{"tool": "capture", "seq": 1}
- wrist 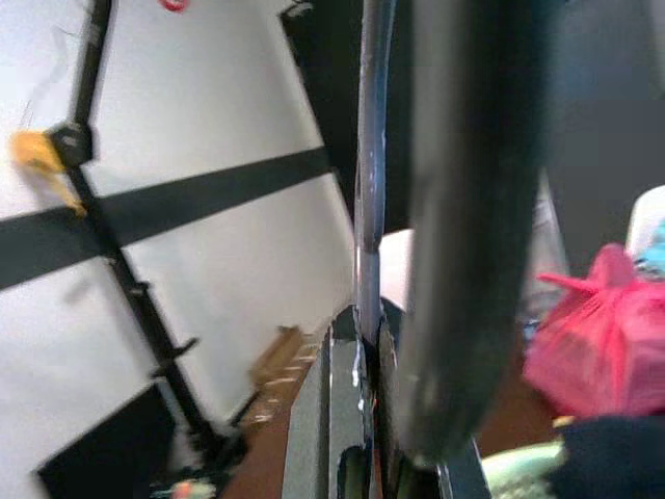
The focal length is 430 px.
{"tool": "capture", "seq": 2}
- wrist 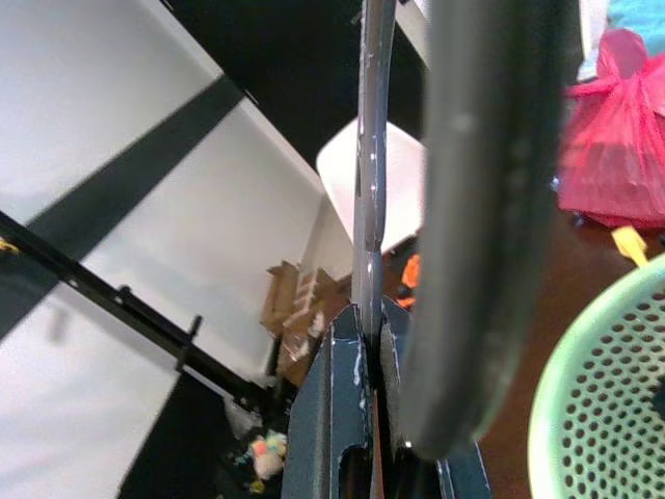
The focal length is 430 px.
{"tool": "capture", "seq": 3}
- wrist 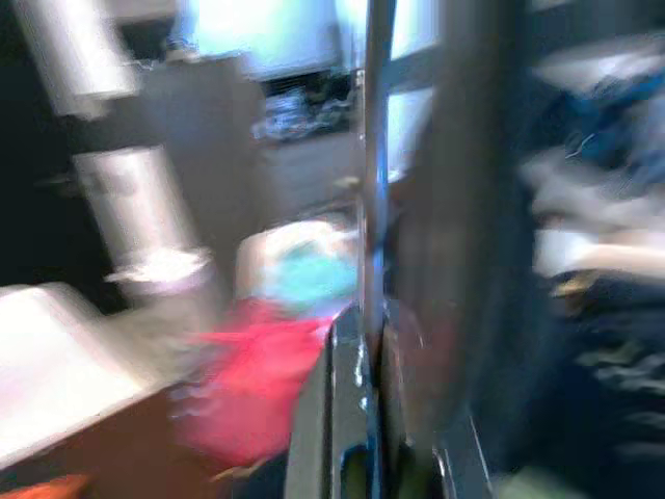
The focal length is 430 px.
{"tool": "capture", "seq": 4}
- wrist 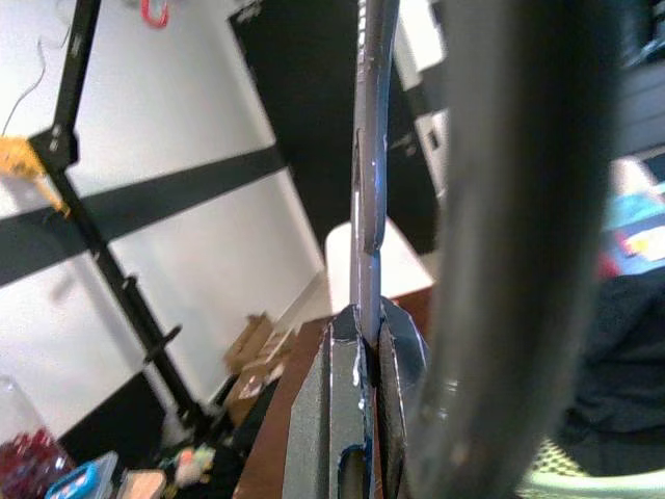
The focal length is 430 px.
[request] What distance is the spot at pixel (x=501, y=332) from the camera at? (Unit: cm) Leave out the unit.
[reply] 6.7
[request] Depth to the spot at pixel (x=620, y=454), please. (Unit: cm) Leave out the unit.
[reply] 36.3
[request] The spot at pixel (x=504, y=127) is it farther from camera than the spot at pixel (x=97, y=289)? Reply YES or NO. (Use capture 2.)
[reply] NO
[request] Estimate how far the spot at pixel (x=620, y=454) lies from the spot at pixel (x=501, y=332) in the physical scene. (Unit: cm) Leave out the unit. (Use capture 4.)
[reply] 40.4
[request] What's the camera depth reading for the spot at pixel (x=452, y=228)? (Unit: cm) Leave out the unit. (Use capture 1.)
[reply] 6.6
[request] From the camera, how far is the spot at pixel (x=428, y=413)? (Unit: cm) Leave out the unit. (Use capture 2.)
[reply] 8.1
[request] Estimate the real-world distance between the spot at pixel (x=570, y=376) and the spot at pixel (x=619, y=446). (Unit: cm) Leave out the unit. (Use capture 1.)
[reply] 18.3
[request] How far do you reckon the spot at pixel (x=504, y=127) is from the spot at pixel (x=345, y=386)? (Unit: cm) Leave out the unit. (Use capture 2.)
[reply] 5.2
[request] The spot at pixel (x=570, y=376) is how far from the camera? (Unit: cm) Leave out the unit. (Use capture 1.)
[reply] 41.7
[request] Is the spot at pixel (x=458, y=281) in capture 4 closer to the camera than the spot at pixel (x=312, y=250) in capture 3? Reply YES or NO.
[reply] YES
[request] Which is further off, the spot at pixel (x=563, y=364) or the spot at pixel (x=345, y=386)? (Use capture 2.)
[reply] spot at pixel (x=563, y=364)
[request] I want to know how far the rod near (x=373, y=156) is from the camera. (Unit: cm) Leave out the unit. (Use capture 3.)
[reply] 8.8
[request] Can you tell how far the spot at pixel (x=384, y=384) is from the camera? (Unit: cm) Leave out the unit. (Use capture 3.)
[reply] 7.6
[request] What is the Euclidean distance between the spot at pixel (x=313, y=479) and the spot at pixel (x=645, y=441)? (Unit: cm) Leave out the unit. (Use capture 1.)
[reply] 26.3
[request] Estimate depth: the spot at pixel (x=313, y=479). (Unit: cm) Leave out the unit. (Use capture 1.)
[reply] 6.5
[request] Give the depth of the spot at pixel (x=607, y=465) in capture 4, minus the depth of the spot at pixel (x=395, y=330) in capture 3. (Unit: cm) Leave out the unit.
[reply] 27.8
